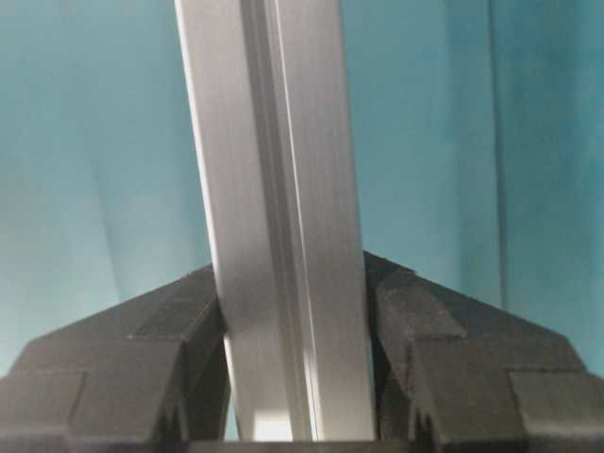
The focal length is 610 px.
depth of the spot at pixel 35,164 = 51cm
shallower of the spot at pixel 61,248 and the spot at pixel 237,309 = the spot at pixel 237,309
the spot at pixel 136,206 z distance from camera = 52cm
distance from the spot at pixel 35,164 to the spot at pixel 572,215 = 45cm
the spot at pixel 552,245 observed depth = 52cm
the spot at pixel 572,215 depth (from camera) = 52cm
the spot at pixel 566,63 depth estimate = 48cm
